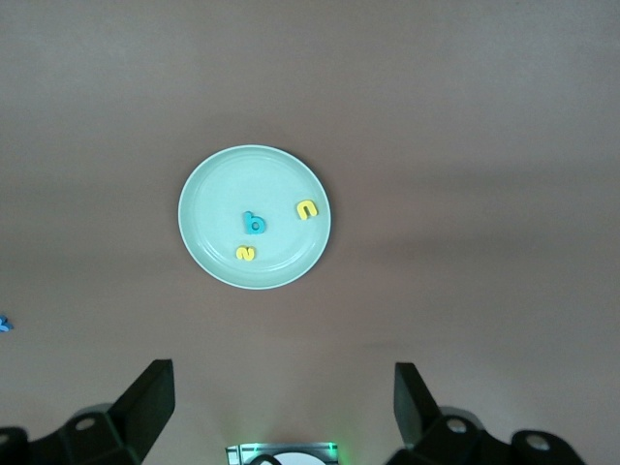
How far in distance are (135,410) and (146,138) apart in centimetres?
43.3

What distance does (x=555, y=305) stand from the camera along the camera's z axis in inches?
22.38

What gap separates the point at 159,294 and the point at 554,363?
2.086 ft

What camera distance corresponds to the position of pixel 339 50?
0.447 m

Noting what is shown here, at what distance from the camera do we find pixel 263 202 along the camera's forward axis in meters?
0.506

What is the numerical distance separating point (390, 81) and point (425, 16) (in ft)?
0.264

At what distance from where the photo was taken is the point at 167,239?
0.526 m

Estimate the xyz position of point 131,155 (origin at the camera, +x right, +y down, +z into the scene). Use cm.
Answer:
(-23.6, -10.2, 48.5)

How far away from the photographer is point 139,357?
592 millimetres

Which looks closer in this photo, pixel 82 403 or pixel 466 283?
pixel 466 283

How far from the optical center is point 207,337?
1.907 ft

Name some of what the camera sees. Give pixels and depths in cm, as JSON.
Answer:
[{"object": "green plate", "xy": [208, 189], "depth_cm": 49.5}]

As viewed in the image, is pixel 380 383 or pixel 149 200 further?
pixel 380 383

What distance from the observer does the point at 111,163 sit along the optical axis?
0.488m

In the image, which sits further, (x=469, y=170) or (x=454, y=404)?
(x=454, y=404)

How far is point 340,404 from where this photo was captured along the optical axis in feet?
2.067

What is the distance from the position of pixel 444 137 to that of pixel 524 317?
31.2 cm

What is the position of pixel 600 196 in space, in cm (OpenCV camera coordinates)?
(39.6, -5.2, 51.1)
